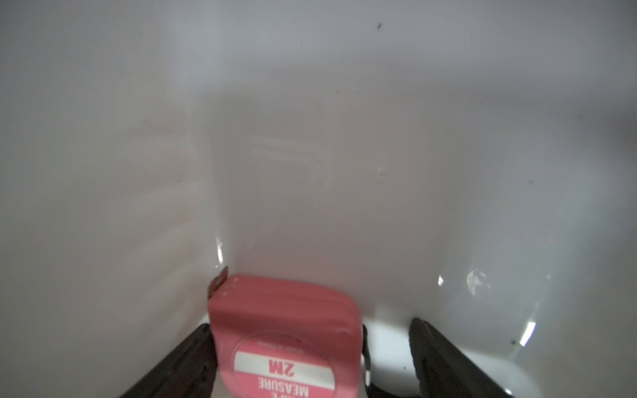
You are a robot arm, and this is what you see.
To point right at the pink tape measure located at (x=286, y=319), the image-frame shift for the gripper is up.
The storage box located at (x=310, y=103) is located 8.5 centimetres from the end effector's fingertips.
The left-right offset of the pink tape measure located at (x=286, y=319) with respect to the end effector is 1.0 centimetres left.
